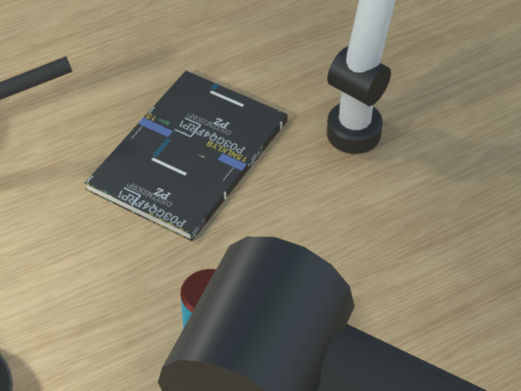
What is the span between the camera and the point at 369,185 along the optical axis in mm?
1615

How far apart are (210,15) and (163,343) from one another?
1.937 ft

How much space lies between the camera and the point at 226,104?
1.690m

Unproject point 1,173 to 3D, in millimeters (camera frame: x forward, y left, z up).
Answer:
(1627, 351, 30)

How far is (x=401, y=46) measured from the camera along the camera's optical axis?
178.8cm

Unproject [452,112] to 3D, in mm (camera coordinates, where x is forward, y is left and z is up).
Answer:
(1702, -272, 118)

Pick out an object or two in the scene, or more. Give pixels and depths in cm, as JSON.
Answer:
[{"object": "book", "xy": [186, 155], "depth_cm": 162.9}]

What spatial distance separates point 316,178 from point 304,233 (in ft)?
0.312

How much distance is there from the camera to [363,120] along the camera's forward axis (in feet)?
5.315

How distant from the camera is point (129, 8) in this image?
1.839 metres

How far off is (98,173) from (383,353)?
34.90 inches

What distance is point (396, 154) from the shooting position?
1651 mm

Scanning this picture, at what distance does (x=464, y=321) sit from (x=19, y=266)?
563 mm

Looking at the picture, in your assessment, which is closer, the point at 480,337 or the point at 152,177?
the point at 480,337

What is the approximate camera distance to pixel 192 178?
63.09 inches

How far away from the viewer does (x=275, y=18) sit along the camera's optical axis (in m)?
1.826

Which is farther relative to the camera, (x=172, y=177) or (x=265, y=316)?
(x=172, y=177)

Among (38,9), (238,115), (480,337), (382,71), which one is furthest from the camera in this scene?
(38,9)
